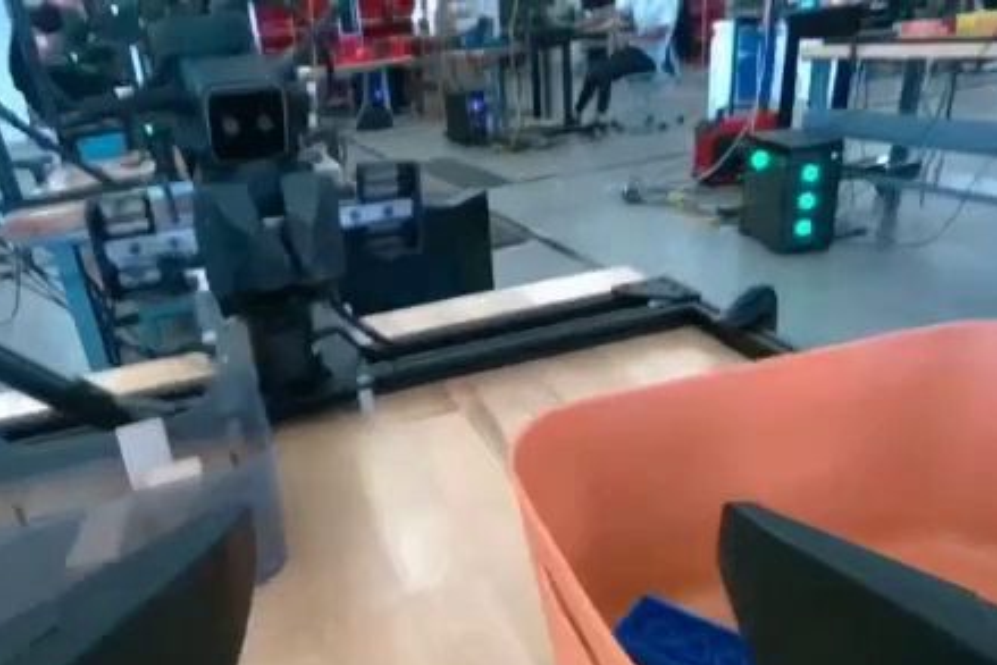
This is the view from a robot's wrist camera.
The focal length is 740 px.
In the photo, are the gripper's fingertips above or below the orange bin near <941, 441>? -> below
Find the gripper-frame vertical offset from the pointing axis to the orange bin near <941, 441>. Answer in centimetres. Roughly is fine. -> down by 9 centimetres
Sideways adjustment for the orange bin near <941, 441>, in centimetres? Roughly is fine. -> right by 24 centimetres
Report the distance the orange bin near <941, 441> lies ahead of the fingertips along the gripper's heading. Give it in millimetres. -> ~232 millimetres
